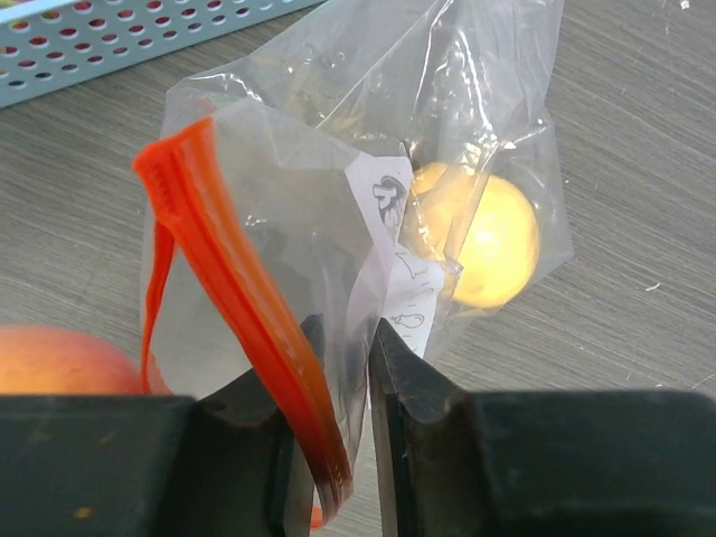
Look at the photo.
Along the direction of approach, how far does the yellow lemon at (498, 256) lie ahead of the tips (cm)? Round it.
Approximately 7 cm
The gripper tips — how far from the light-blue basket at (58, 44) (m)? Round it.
Approximately 0.21 m
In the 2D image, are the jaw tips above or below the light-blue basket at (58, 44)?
Below
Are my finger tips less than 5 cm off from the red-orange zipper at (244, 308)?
No
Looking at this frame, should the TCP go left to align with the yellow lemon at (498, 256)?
No
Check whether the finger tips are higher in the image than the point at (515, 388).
Yes
